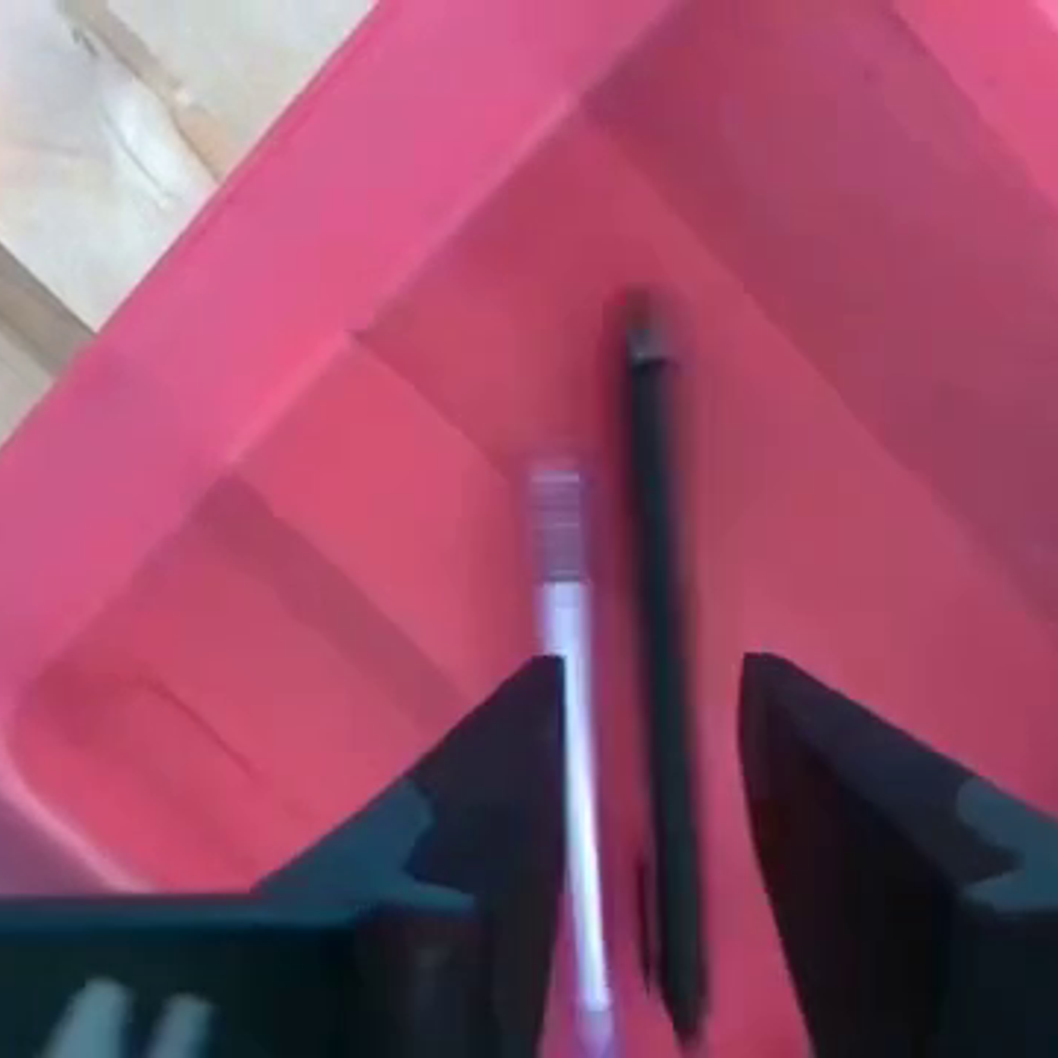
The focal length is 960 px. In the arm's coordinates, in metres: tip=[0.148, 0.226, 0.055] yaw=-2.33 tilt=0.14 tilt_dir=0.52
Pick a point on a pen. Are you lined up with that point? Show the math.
Pen: at (650, 368)
Where the gripper would land: (685, 523)
Error right in the picture ~ -0.006 m
Error up in the picture ~ 0.027 m
Picture right, in the arm's axes = (cos(yaw), sin(yaw)) = (cos(-2.33), sin(-2.33)) = (-0.688, -0.725)
Picture up, in the arm's axes = (-sin(yaw), cos(yaw)) = (0.725, -0.688)
Move = error right * picture right + error up * picture up = -0.006 * (-0.688, -0.725) + 0.027 * (0.725, -0.688) = (0.024, -0.014) m
New position = tip + move = (0.148, 0.226) + (0.024, -0.014) = (0.172, 0.212) m
Length of the move = sqrt(0.024**2 + (-0.014)**2) = 0.028 m
Lined up (within 0.02 m)? 0.028 >= 0.02, so no
